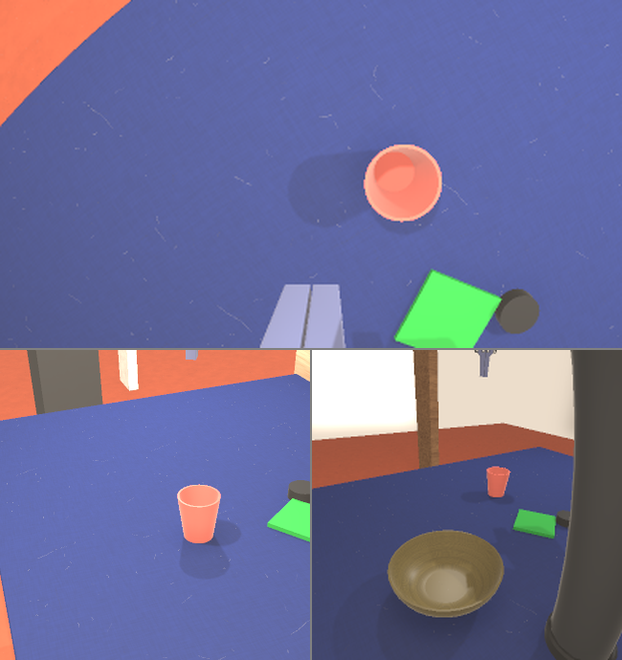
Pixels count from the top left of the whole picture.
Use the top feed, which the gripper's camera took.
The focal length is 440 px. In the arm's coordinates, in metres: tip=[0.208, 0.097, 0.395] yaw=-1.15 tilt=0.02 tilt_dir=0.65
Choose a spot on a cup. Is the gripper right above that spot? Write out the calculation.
Cup: at (402, 183)
Where the gripper would land: (333, 170)
Error right in the picture ≈ 0.073 m
Error up in the picture ≈ -0.013 m
Picture right, in the arm's axes = (cos(yaw), sin(yaw)) = (cos(-1.15), sin(-1.15)) = (0.408, -0.913)
Picture up, in the arm's axes = (-sin(yaw), cos(yaw)) = (0.913, 0.408)
Move = error right × picture right + error up × picture up = 0.073 × (0.408, -0.913) + (-0.013) × (0.913, 0.408) = (0.018, -0.072) m
Goal = tip + move = (0.208, 0.097) + (0.018, -0.072) = (0.226, 0.025) m
Distance to move = √(0.018² + (-0.072)²) = 0.074 m
Lined up (within 0.02 m)? 0.074 ≥ 0.02, so no
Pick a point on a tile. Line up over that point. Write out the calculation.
Tile: at (447, 317)
Where the gripper would land: (333, 170)
Error right in the picture ≈ 0.130 m
Error up in the picture ≈ -0.169 m
Picture right, in the arm's axes = (cos(yaw), sin(yaw)) = (cos(-1.15), sin(-1.15)) = (0.408, -0.913)
Picture up, in the arm's axes = (-sin(yaw), cos(yaw)) = (0.913, 0.408)
Move = error right × picture right + error up × picture up = 0.130 × (0.408, -0.913) + (-0.169) × (0.913, 0.408) = (-0.101, -0.188) m
Goal = tip + move = (0.208, 0.097) + (-0.101, -0.188) = (0.107, -0.091) m
Distance to move = √((-0.101)² + (-0.188)²) = 0.213 m
Lined up already (within 0.02 m)? 0.213 ≥ 0.02, so no
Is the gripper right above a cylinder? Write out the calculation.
Cylinder: at (517, 311)
Where the gripper would land: (333, 170)
Error right in the picture ≈ 0.212 m
Error up in the picture ≈ -0.162 m
Picture right, in the arm's axes = (cos(yaw), sin(yaw)) = (cos(-1.15), sin(-1.15)) = (0.408, -0.913)
Picture up, in the arm's axes = (-sin(yaw), cos(yaw)) = (0.913, 0.408)
Move = error right × picture right + error up × picture up = 0.212 × (0.408, -0.913) + (-0.162) × (0.913, 0.408) = (-0.061, -0.260) m
Goal = tip + move = (0.208, 0.097) + (-0.061, -0.260) = (0.147, -0.163) m
Distance to move = √((-0.061)² + (-0.260)²) = 0.267 m
Lined up (within 0.02 m)? 0.267 ≥ 0.02, so no
